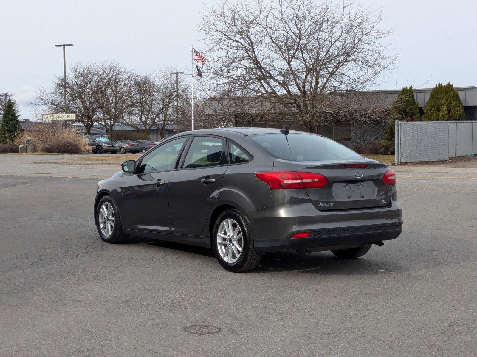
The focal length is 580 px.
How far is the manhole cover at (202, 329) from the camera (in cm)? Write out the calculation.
Endpoints: (184, 329), (220, 329)
Actual size ~ 28.2 cm
Size in pixels = 220 - 184 = 36 px
Depth = focal length * actual size / size in pixels = 580 * 28.2 / 36 = 454.3 cm
